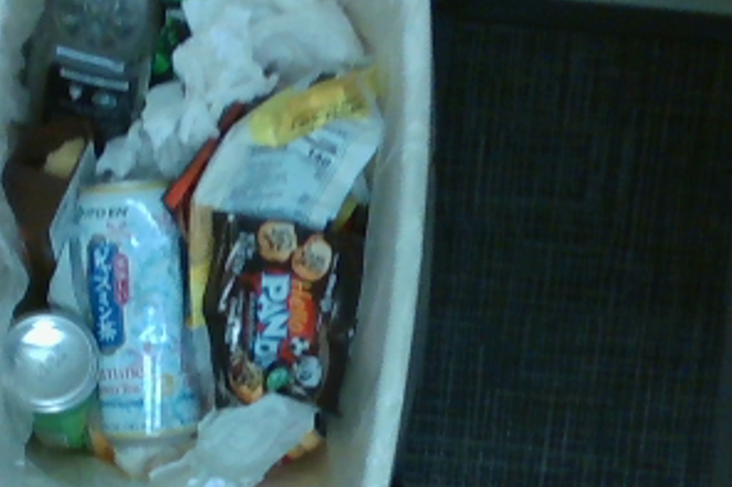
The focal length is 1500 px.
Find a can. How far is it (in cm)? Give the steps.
Location: (53, 357)
Opposite edges: (11, 380), (97, 380)
Size in the image = 97 - 11 = 86 px
Actual size ≈ 4.0 cm
Distance from the camera = focal length × actual size / size in the image = 1500 × 4.0 / 86 = 69.8 cm
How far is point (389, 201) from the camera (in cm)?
69.4
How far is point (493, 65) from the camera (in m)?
0.891
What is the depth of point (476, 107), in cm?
89.3
